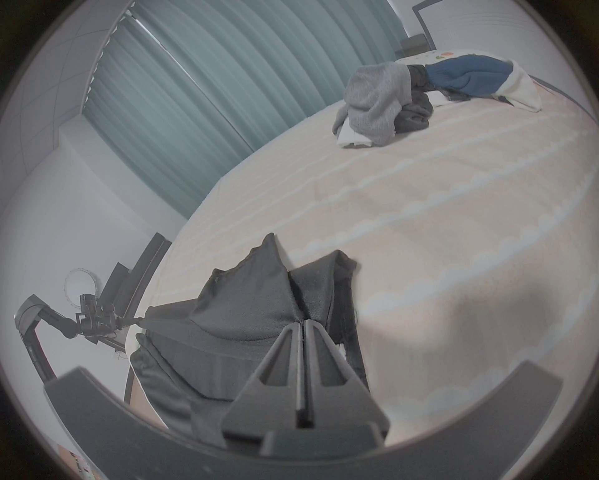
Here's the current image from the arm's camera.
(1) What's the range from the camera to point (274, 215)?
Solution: 28.3 centimeters
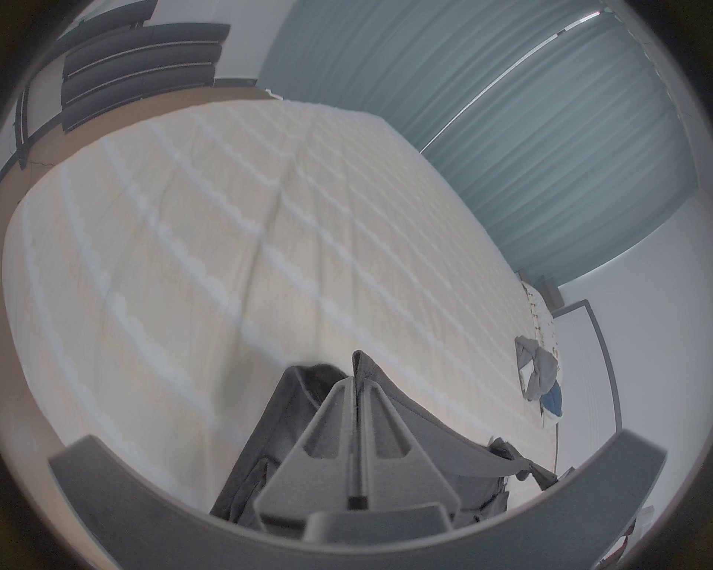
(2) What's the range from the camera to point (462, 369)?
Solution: 31.7 centimeters
